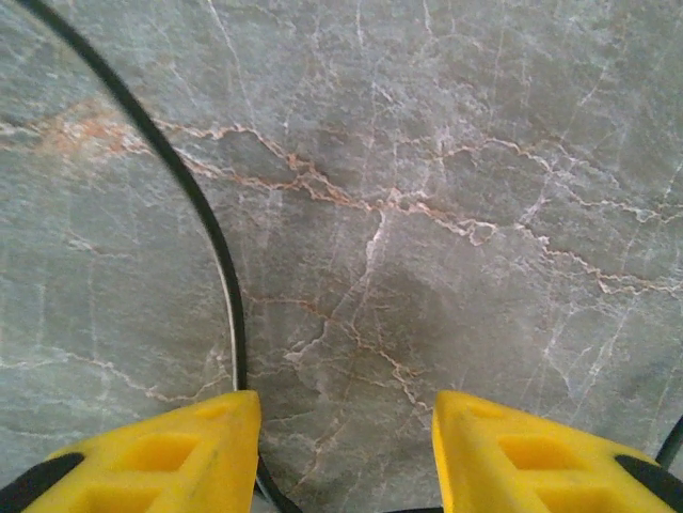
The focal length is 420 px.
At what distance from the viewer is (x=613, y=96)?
0.095m

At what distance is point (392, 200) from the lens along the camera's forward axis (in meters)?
0.092

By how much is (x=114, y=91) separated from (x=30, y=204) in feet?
0.091

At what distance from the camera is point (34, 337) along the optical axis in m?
0.085

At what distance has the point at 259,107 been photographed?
3.30 inches

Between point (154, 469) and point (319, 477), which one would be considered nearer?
point (154, 469)

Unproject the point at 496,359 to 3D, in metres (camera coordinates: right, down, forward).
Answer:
(0.038, 0.027, 0.104)

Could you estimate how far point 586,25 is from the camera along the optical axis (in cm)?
9.1

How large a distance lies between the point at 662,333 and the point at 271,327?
10.3 cm

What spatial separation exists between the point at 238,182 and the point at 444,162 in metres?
0.045

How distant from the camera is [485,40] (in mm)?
88

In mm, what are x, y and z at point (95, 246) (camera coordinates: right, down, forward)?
(-51, -1, 84)

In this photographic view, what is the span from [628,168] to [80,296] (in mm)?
127

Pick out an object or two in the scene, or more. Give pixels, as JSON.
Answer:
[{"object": "black cable", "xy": [215, 246]}]

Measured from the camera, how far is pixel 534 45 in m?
0.090

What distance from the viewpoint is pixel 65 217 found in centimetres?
8.2

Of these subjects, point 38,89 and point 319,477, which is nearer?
point 38,89
